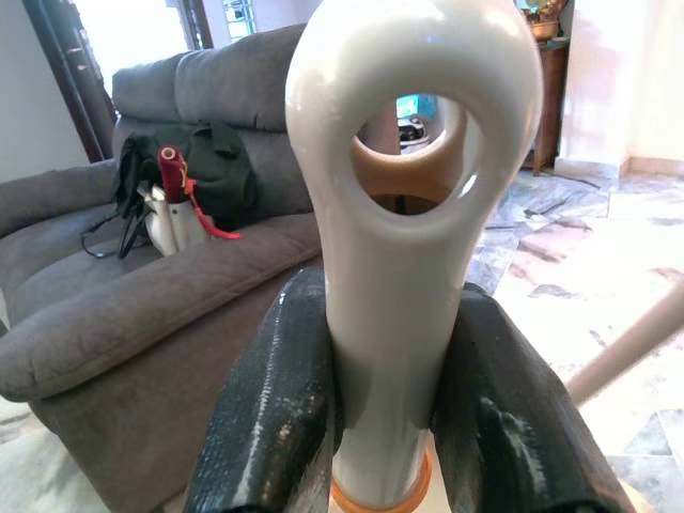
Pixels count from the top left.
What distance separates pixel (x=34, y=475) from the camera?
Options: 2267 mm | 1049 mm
1049 mm
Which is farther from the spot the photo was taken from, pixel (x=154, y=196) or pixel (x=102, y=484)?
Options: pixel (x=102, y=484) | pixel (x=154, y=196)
pixel (x=154, y=196)
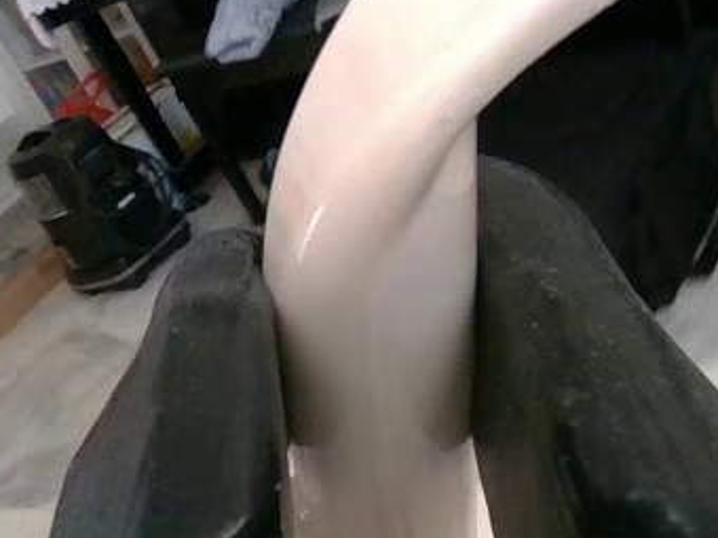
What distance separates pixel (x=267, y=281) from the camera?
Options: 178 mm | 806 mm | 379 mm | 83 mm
83 mm
